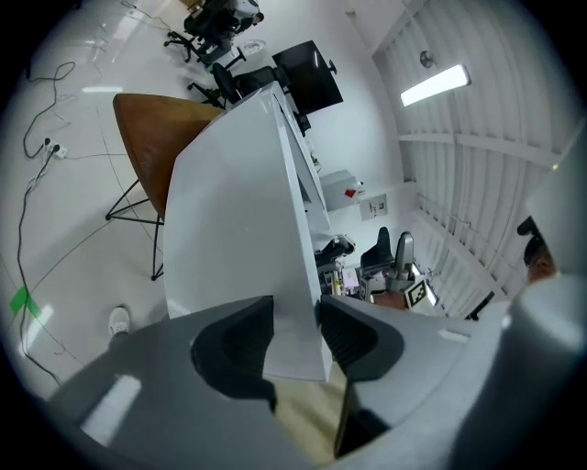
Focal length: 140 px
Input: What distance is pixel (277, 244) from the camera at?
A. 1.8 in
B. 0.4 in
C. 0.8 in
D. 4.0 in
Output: D. 4.0 in
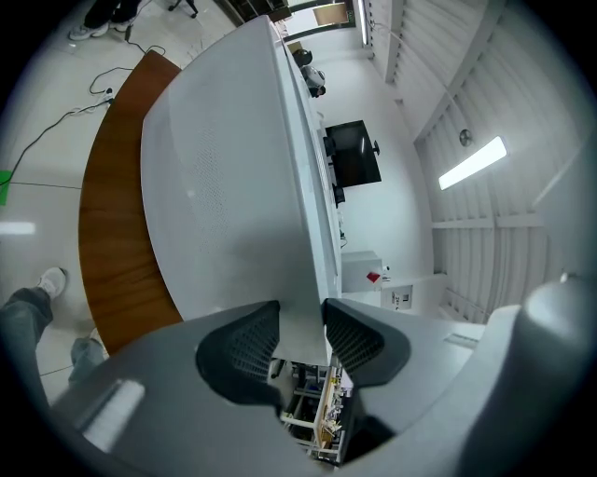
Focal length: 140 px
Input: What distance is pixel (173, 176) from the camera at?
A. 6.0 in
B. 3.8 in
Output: B. 3.8 in
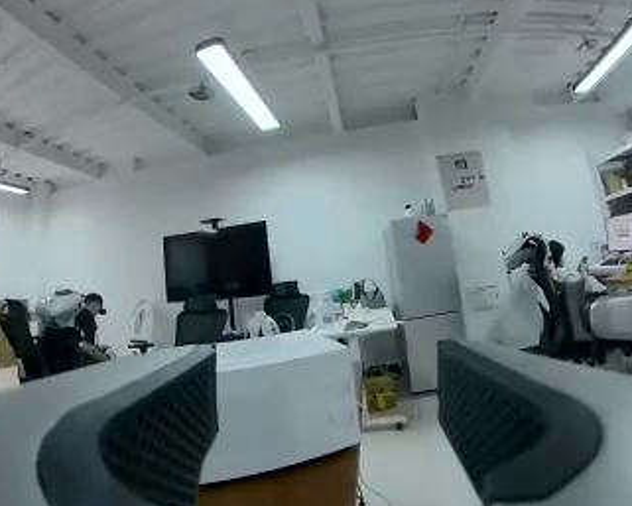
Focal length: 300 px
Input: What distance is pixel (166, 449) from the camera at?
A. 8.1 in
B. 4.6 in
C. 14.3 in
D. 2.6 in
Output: D. 2.6 in
